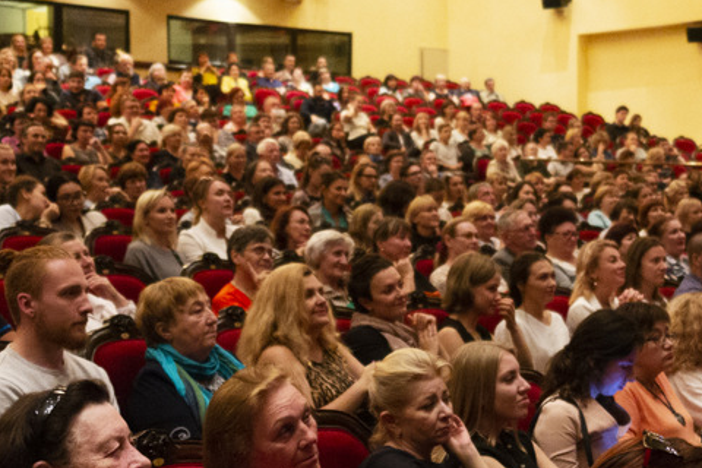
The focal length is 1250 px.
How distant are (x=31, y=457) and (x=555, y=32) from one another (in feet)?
47.3

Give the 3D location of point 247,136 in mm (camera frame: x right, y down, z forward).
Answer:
(-677, -638, 8551)

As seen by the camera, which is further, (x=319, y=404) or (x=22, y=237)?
(x=22, y=237)

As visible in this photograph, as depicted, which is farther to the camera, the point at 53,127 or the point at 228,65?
the point at 228,65

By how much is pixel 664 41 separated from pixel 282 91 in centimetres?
496

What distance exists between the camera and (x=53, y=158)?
677 centimetres

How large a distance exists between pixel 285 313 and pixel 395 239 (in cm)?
128

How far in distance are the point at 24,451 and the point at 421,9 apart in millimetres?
15208

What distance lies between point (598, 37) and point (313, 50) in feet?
11.2

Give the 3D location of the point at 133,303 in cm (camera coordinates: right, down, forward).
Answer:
(-64, 21, 375)

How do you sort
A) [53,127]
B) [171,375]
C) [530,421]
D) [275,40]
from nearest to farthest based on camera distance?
1. [171,375]
2. [530,421]
3. [53,127]
4. [275,40]

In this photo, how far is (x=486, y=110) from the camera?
11897mm

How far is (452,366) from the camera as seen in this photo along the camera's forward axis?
239 cm

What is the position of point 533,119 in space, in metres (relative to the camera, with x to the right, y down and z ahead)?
(1.85, -1.15, 12.70)

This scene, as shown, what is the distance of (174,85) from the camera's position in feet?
34.4

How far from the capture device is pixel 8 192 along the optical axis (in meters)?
4.71

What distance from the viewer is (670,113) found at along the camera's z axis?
14.2 meters

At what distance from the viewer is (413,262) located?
15.5 ft

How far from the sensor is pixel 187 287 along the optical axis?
2.68m

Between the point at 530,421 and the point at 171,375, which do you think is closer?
the point at 171,375

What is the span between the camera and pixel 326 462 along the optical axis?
7.17 ft

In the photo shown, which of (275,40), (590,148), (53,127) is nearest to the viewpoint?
(53,127)

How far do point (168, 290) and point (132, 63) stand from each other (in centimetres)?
1049
